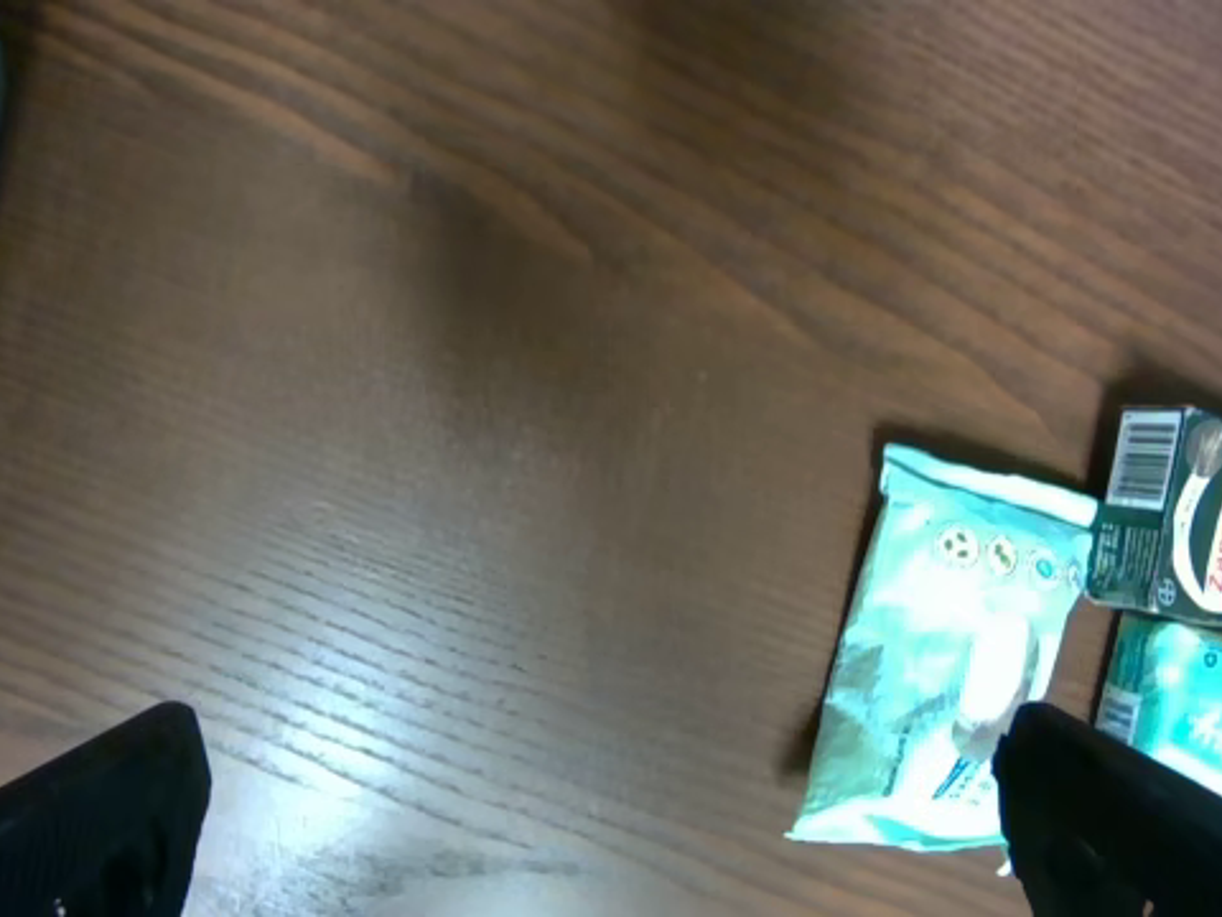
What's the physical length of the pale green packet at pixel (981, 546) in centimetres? 11.7 cm
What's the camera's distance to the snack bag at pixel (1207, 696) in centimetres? 25.4 cm
